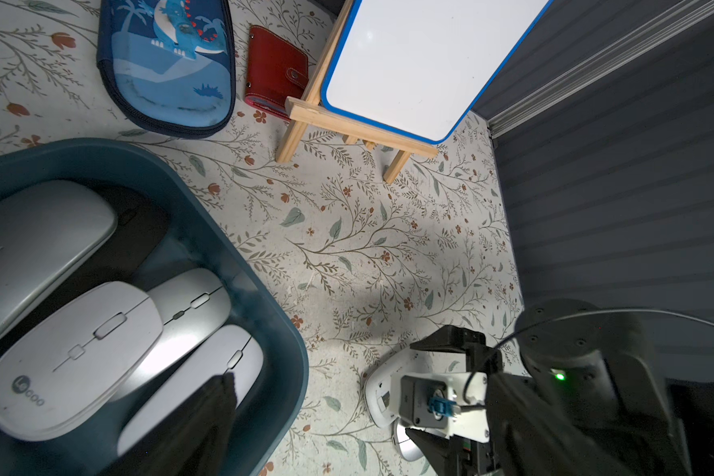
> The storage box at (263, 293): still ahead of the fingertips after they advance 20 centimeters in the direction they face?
nope
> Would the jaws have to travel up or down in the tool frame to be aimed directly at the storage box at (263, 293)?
down
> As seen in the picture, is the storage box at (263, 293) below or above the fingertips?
above
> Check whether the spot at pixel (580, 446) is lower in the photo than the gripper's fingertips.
yep
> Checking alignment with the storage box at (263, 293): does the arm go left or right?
left
